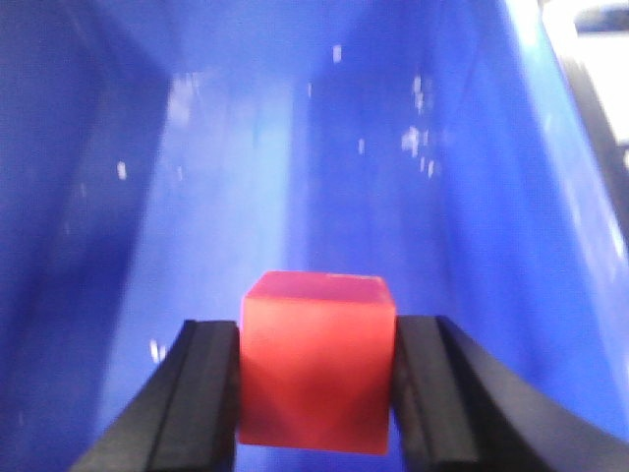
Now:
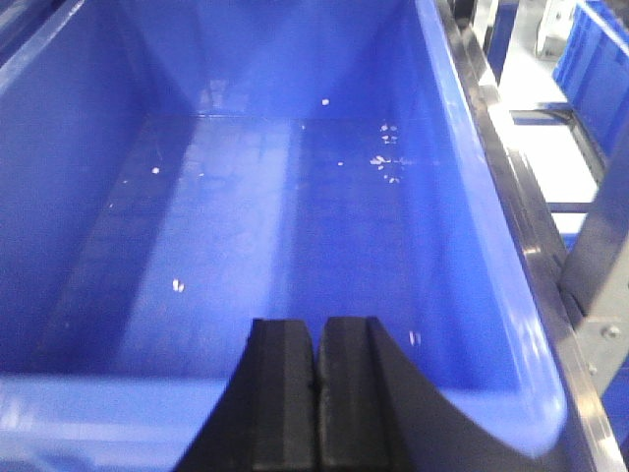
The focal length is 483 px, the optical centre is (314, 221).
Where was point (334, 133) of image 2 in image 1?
[351, 96]
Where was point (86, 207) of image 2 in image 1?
[30, 244]
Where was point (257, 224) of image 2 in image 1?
[256, 248]
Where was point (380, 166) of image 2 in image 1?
[415, 148]
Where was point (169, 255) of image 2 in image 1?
[144, 301]
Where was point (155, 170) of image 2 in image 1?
[121, 167]
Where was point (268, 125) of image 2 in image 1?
[264, 89]
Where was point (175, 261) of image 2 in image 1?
[152, 310]
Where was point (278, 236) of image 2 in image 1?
[285, 265]
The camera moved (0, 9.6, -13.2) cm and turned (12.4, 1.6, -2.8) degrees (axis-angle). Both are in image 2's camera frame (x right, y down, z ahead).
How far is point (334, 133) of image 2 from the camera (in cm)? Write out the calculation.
In image 1: (351, 96)
Lens distortion: small
With the camera's turn undone = (351, 96) rotated by (-12.4, -1.6, 2.8) degrees = (340, 205)
Parallax in y = 205 - 133 = 72 px
Pixels from centre = 205 - 221 = -16 px
Depth = (focal length × move down - pixels from centre × move ahead) / parallax = (483 × 9.6 - (-16) × (-13.2)) / 72 = (4636.8 - 211.2) / 72 = 4425.6 / 72 = 61.5 cm
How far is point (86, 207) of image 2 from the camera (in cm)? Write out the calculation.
In image 1: (30, 244)
Lens distortion: small
With the camera's turn undone = (30, 244) rotated by (-12.4, -1.6, 2.8) degrees = (-1, 338)
Parallax in y = 338 - 207 = 131 px
Pixels from centre = 338 - 221 = 117 px
Depth = (focal length × move down - pixels from centre × move ahead) / parallax = (483 × 9.6 - 117 × (-13.2)) / 131 = (4636.8 - (-1544.4)) / 131 = 6181.2 / 131 = 47.2 cm
